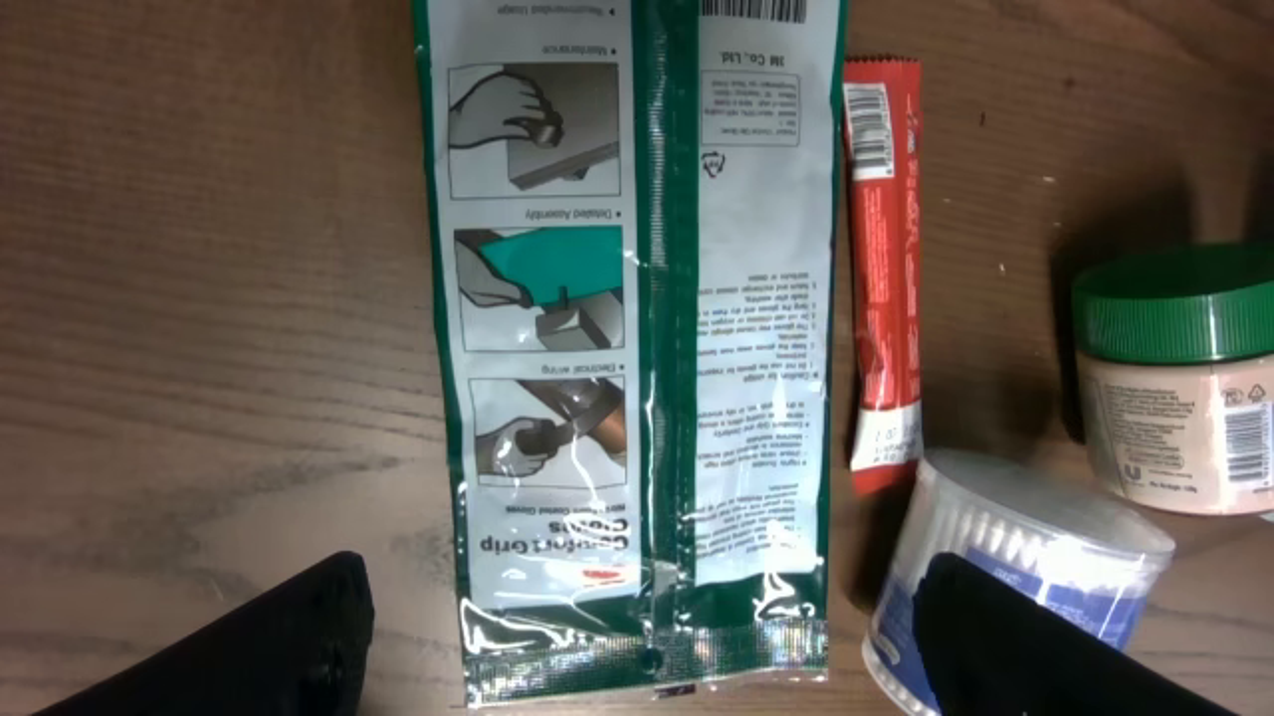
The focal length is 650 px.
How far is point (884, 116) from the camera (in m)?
0.221
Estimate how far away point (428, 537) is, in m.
0.229
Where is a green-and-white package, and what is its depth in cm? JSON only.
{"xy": [634, 118], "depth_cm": 19.4}
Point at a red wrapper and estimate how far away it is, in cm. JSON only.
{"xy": [882, 80], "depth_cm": 22.1}
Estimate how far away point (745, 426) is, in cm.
22.7
